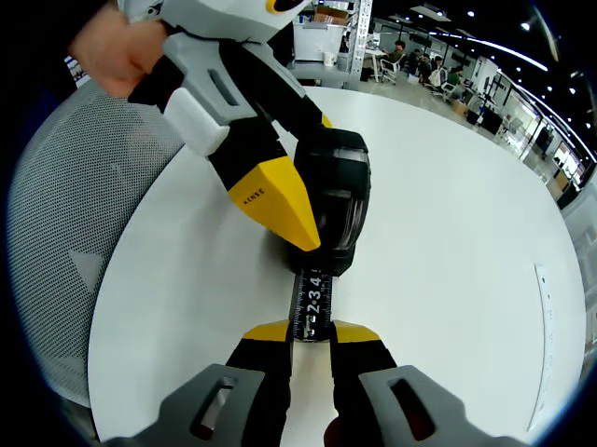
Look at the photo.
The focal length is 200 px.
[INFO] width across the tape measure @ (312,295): 0.024 m
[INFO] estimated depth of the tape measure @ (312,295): 0.117 m
